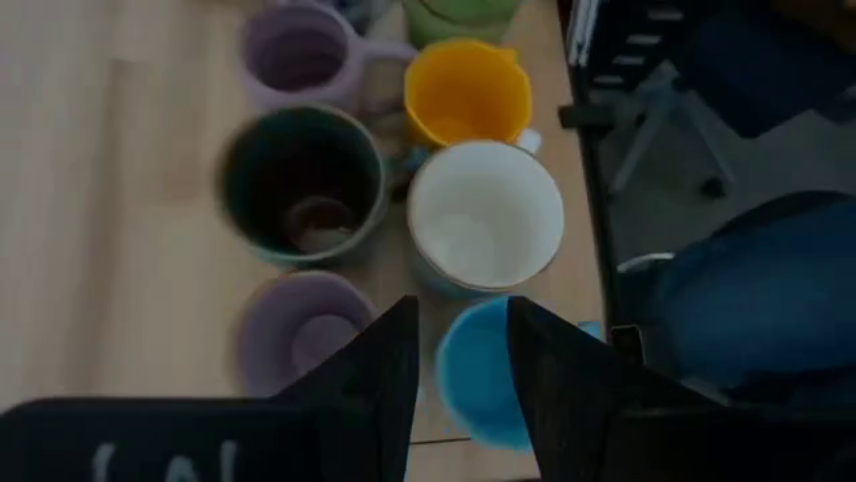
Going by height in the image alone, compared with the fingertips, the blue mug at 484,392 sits lower.
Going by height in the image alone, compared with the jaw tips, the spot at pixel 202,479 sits lower.
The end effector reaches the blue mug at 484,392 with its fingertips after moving 2.2 cm to the right, 11.9 cm down and 12.1 cm forward.
